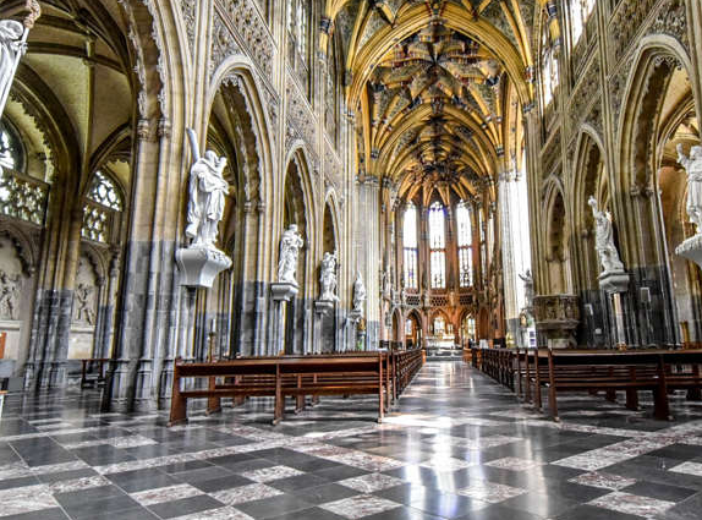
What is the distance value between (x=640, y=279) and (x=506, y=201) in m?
18.3

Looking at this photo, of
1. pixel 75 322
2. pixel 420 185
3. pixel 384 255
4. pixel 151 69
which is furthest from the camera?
pixel 420 185

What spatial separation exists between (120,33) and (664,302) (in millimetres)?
11648

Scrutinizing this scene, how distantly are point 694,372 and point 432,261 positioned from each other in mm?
38228

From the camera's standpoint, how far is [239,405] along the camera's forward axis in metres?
9.56

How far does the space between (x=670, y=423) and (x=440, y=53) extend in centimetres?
2452

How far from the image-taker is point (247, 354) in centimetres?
1274

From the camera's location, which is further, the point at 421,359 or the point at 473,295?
the point at 473,295

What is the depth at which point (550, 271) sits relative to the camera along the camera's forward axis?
19199 mm

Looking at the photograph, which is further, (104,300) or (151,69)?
(104,300)

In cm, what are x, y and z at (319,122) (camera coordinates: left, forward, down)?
(80, 1903, -466)

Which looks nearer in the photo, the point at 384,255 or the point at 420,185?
the point at 384,255

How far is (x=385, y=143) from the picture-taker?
31.9 meters

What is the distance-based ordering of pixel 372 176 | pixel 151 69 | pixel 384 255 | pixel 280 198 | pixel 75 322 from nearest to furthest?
pixel 151 69, pixel 280 198, pixel 75 322, pixel 372 176, pixel 384 255

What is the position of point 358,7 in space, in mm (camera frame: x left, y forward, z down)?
(-534, 21773, -10049)

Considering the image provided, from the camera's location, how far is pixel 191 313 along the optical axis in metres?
9.42

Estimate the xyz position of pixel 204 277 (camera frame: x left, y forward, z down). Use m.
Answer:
(1.97, 8.89, 0.22)

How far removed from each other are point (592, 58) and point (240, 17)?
8.37 m

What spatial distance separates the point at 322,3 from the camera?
1850cm

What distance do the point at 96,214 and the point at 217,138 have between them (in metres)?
4.45

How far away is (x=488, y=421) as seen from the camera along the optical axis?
5804 millimetres

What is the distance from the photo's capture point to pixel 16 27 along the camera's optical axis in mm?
4972
